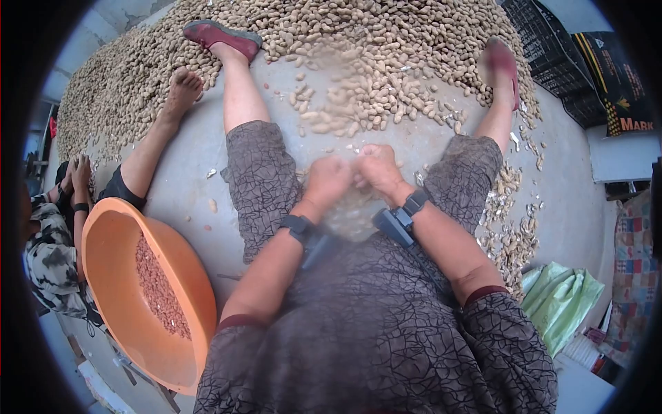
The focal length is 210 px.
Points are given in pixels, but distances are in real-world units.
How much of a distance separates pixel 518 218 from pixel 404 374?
600mm

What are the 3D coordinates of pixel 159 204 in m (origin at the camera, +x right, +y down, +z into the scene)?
(-0.543, -0.018, 0.447)

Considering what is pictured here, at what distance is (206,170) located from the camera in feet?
1.454

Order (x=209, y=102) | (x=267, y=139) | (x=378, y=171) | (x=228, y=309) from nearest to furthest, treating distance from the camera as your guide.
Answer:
(x=228, y=309) → (x=378, y=171) → (x=267, y=139) → (x=209, y=102)

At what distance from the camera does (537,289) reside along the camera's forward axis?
39.0 centimetres

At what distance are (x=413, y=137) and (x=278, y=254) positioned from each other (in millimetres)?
395

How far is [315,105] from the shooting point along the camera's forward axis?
0.451m

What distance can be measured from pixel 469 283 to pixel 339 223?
0.939 ft

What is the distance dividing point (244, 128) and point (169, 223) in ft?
1.187

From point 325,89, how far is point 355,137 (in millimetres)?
146

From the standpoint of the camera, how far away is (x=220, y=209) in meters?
0.447

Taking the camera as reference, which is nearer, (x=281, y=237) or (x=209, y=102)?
(x=281, y=237)

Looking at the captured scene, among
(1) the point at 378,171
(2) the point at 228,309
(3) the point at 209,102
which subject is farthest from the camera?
(3) the point at 209,102

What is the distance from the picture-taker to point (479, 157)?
0.344 meters

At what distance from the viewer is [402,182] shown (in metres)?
0.327

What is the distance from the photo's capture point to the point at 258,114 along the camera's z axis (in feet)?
1.251

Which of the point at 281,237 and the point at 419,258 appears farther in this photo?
the point at 419,258

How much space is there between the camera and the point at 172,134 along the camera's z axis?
436 millimetres

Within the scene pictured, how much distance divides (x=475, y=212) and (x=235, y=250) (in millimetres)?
527

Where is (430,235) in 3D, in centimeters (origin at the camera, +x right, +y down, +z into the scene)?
(13.0, 3.8, 30.2)

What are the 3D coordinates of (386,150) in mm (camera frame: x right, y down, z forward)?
(72, -101, 346)

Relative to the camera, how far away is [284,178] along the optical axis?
1.222 ft
